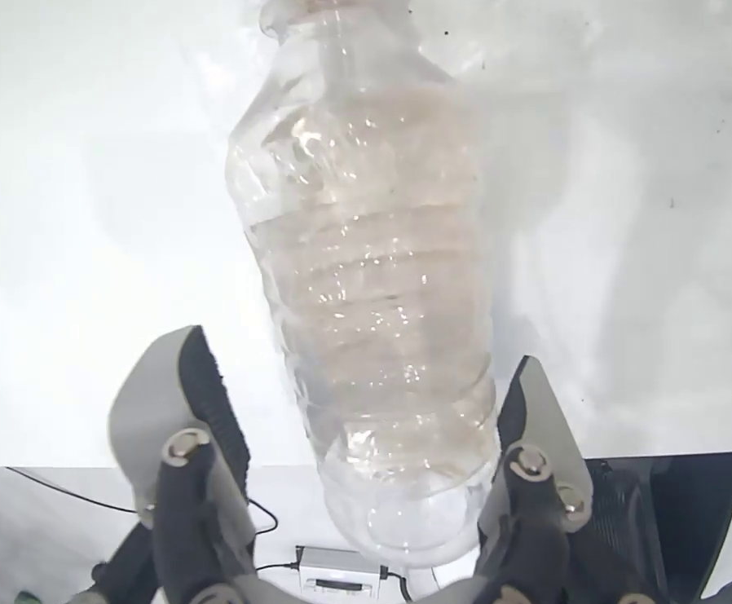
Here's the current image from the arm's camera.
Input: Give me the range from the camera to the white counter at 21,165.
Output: 14.4 cm.
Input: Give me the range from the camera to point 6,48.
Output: 13.0 cm.
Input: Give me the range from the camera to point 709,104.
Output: 12.0 cm.
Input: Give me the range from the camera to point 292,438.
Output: 17.9 cm.
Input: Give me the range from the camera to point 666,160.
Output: 12.7 cm.
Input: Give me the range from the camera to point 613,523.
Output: 58.3 cm.
